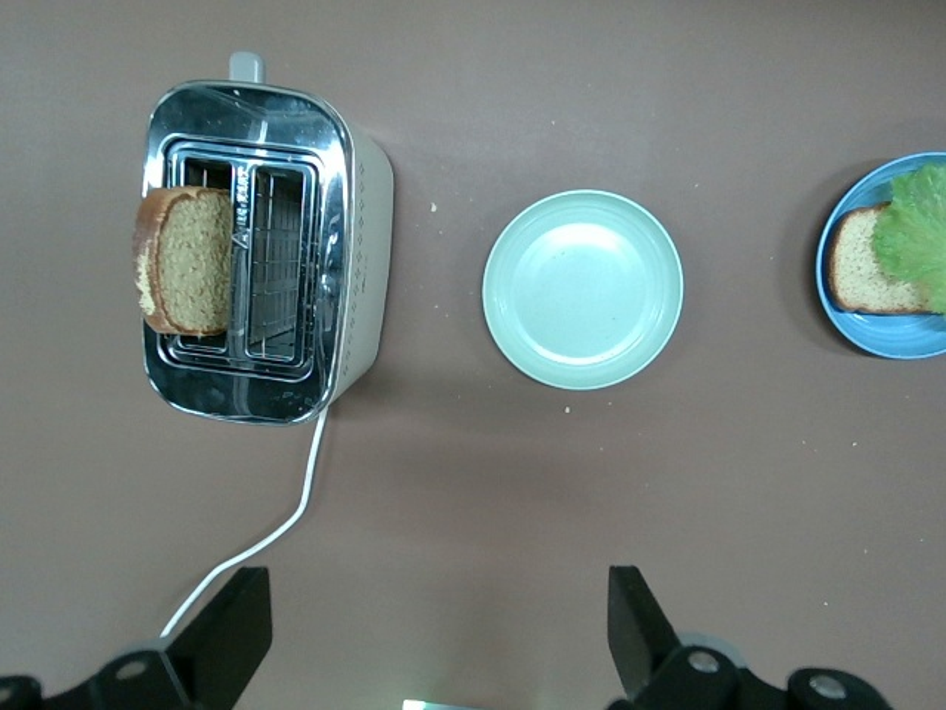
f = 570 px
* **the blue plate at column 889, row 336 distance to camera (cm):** 57.8
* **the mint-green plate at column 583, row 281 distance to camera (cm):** 58.4
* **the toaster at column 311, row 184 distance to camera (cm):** 40.4
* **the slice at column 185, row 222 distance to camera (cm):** 38.9
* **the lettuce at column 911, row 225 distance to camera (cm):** 53.0
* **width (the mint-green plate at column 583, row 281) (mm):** 197
